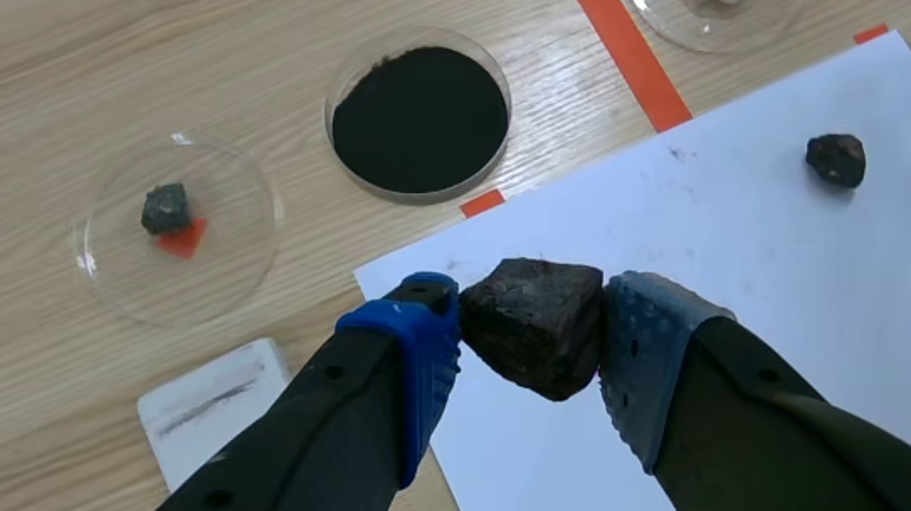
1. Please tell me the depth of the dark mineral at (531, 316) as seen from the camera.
13.5 centimeters
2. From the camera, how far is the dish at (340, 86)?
32.4 centimeters
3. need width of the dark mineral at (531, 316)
3.1 centimeters
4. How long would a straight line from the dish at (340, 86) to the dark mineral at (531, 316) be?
23.3 centimeters
